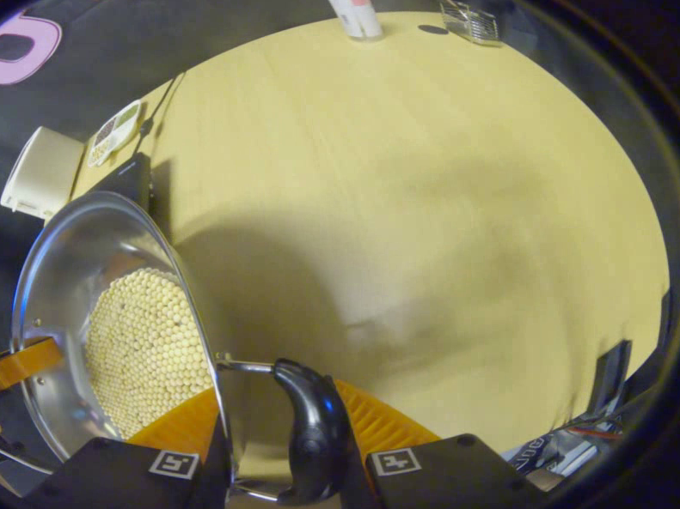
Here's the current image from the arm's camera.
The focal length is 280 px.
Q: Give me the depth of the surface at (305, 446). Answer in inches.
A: approx. 3.1 inches
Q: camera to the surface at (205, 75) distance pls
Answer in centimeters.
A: approx. 38.8 centimeters
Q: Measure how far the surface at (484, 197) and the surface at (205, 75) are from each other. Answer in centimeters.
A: approx. 53.2 centimeters
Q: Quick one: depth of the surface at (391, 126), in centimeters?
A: approx. 27.3 centimeters
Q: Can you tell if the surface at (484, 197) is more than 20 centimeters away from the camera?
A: yes
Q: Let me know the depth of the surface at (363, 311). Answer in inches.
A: approx. 9.1 inches
